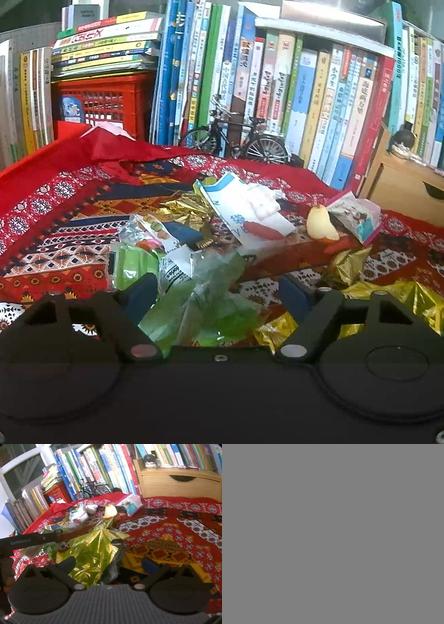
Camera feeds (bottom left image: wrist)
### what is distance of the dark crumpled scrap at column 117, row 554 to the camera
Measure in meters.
0.127 meters, roughly.

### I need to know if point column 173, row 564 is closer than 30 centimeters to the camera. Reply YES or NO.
YES.

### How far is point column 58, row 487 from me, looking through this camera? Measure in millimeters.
Estimated at 436 millimeters.

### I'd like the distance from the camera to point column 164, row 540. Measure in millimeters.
I'd estimate 166 millimeters.

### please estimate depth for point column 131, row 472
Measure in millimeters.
Maybe 269 millimeters.

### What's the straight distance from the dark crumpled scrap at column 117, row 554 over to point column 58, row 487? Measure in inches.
About 19.0 inches.

